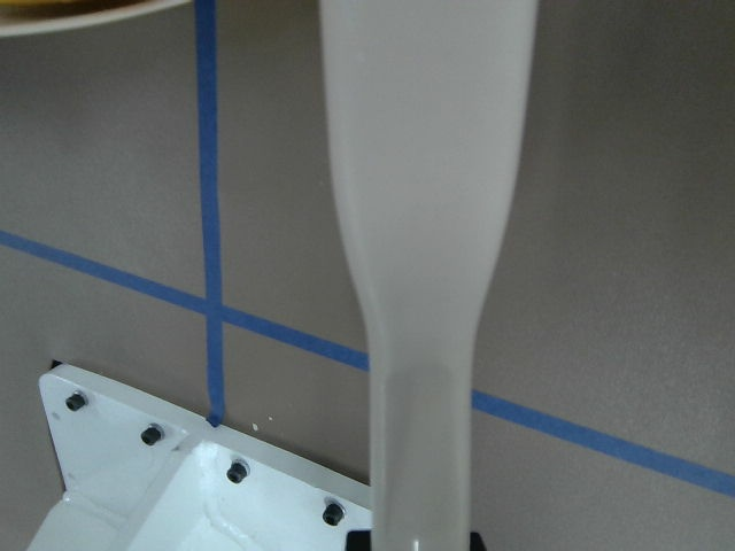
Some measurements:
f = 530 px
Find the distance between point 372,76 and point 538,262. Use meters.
0.10 meters

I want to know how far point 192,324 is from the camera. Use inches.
11 inches

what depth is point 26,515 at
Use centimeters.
48 centimeters

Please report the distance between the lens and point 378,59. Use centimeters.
15 centimeters

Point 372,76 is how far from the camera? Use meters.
0.15 meters

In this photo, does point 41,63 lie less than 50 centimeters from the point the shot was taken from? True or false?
true

